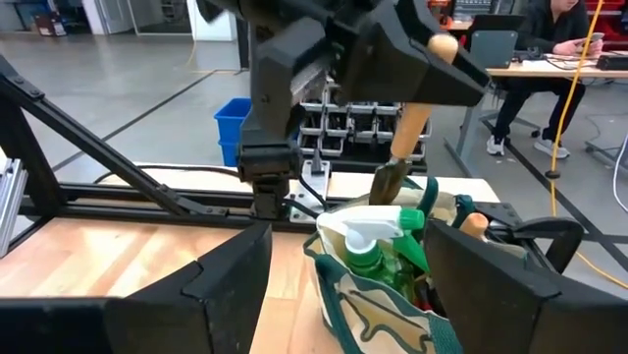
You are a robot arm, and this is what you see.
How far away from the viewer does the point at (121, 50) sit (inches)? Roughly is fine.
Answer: 208 in, roughly.
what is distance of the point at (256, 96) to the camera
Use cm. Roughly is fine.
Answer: Roughly 15 cm.
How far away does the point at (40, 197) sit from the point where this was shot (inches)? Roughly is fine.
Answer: The depth is 19 in.
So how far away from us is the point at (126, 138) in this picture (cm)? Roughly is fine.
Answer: About 275 cm.
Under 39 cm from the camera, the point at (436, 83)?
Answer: Yes.
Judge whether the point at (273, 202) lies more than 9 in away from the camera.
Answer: Yes.
